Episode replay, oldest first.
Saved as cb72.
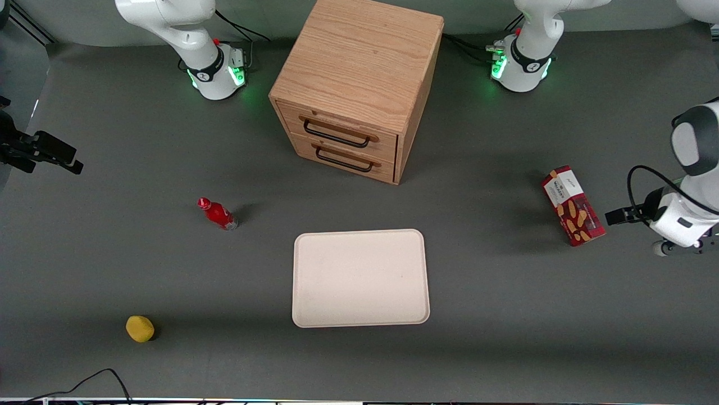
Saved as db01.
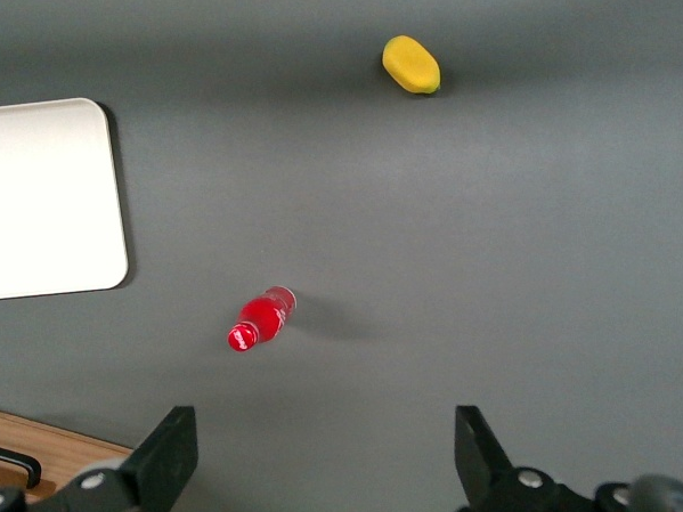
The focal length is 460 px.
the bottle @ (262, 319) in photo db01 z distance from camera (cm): 49.1
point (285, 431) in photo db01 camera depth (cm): 65.6
